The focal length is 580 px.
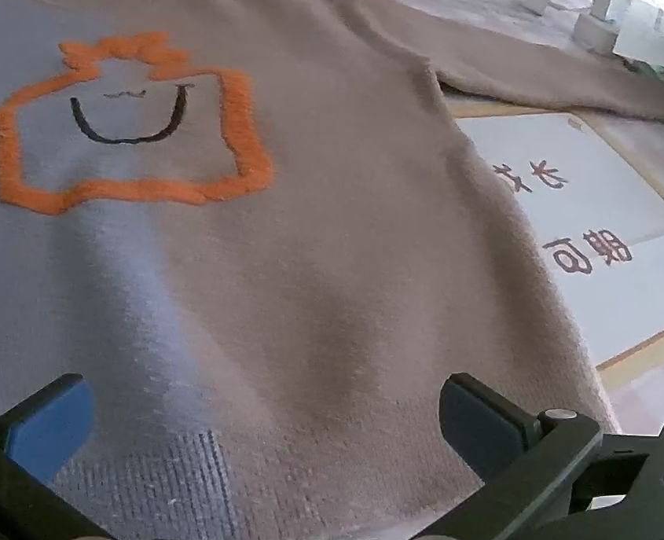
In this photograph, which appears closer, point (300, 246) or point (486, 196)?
point (300, 246)

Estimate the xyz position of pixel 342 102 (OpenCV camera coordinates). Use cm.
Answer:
(0.7, -9.7, 33.3)

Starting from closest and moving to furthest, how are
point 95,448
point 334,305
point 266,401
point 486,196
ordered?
1. point 95,448
2. point 266,401
3. point 334,305
4. point 486,196

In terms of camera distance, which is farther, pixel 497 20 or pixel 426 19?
pixel 497 20

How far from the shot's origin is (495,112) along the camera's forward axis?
386 millimetres

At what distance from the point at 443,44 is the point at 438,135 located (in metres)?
0.15

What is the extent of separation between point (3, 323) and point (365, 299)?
0.456ft

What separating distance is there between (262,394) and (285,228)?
0.09 m

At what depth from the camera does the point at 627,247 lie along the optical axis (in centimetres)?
31.1

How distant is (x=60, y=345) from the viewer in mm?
188

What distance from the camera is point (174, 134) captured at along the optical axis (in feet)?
0.91

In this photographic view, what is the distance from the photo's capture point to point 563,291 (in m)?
0.27

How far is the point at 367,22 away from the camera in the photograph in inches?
16.60

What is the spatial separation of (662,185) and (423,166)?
0.20 metres

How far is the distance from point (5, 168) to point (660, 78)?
1.870 feet

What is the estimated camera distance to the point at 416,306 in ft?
0.77

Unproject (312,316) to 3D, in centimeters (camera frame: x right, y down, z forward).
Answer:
(-0.7, 1.7, 22.2)

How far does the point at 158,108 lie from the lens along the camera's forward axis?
285mm

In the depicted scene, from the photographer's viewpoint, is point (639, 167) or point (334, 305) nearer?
point (334, 305)

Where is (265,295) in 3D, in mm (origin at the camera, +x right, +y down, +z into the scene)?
(-26, 10, 225)

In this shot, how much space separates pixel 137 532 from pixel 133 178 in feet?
0.52

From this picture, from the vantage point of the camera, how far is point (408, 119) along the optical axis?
0.33m

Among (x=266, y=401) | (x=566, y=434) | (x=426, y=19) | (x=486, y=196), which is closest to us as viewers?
(x=566, y=434)
